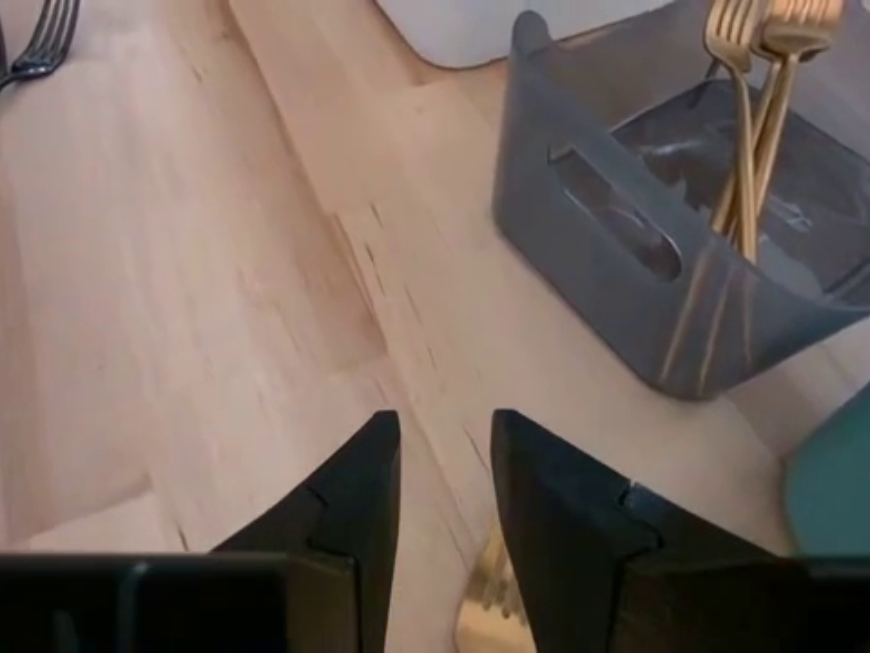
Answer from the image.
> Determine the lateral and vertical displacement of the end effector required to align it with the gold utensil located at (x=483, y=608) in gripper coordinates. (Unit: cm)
1.5 centimetres to the right and 8.7 centimetres down.
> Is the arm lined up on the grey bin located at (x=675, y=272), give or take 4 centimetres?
No.
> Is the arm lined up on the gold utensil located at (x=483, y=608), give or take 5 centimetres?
No.
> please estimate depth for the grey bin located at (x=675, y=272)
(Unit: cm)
About 19.0 centimetres.
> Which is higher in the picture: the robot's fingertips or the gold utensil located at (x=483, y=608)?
The robot's fingertips.
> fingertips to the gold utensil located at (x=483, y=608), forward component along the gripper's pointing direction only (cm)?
About 4.2 centimetres.
